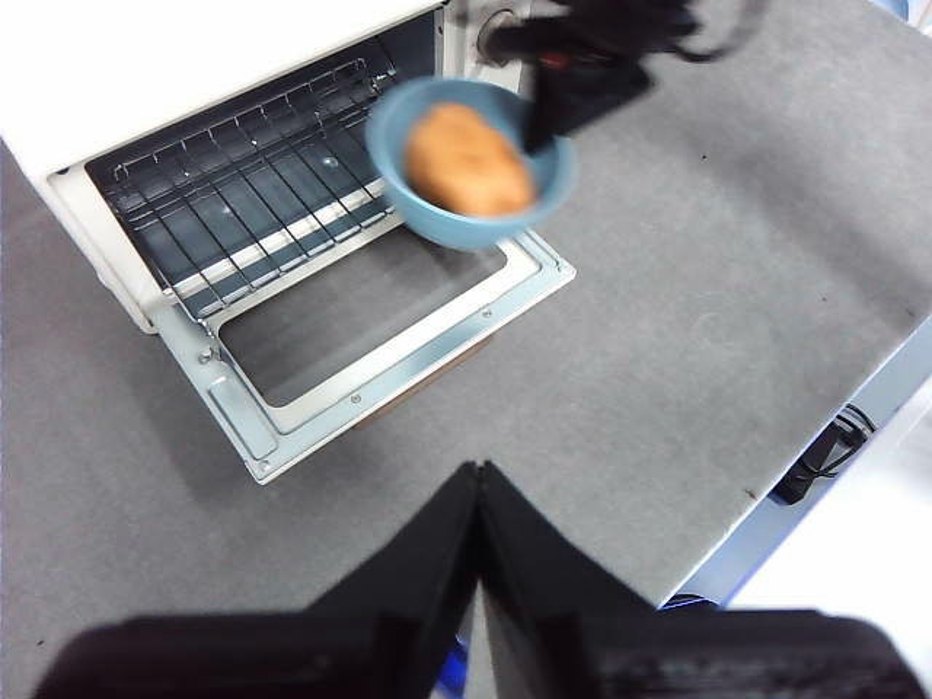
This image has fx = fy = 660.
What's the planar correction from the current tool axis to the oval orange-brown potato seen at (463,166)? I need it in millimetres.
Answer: Left: 10 millimetres, up: 32 millimetres.
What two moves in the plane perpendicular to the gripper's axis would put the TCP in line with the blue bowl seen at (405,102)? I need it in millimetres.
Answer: Left: 50 millimetres, up: 71 millimetres.
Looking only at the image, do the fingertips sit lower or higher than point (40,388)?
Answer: Lower.
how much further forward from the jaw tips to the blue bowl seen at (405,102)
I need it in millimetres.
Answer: 381 millimetres.
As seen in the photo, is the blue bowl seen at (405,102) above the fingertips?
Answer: Yes.
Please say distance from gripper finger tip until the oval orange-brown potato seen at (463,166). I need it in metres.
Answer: 0.345 metres.
